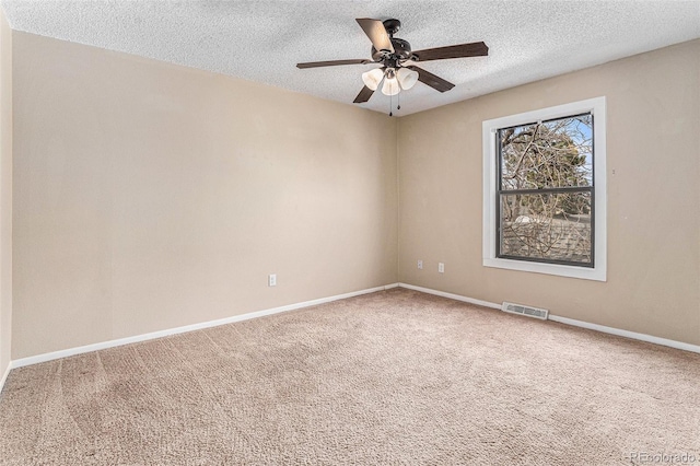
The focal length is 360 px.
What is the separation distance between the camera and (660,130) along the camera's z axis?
296cm

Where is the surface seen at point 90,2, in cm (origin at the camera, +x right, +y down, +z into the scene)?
(-164, -145, 229)

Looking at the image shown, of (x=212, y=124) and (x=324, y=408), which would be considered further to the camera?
(x=212, y=124)

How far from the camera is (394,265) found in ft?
17.0

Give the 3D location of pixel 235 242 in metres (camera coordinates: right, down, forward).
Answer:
(-1.15, 0.09, 3.67)

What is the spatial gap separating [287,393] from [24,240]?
86.4 inches

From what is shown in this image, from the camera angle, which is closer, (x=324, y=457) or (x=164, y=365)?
(x=324, y=457)

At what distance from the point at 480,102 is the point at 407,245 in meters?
2.05

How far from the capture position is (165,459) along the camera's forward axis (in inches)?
64.7

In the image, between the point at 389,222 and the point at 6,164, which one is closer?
the point at 6,164

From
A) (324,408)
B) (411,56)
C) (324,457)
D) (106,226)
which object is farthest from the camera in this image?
(106,226)

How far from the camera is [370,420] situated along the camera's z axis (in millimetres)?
1945

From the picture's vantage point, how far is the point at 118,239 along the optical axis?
300 cm

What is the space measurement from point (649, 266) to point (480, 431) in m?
2.32

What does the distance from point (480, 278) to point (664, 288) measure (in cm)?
166

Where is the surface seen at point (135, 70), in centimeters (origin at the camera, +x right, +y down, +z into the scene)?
(-181, -136, 305)

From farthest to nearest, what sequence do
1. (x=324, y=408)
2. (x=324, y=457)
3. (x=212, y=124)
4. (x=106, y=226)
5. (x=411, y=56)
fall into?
(x=212, y=124) > (x=106, y=226) > (x=411, y=56) > (x=324, y=408) > (x=324, y=457)

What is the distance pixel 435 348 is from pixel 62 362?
2.83 meters

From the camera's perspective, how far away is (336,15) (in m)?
2.43

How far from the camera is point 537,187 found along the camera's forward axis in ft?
12.7

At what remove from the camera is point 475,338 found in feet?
10.4

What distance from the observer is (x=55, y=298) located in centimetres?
275

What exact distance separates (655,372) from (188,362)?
330 cm
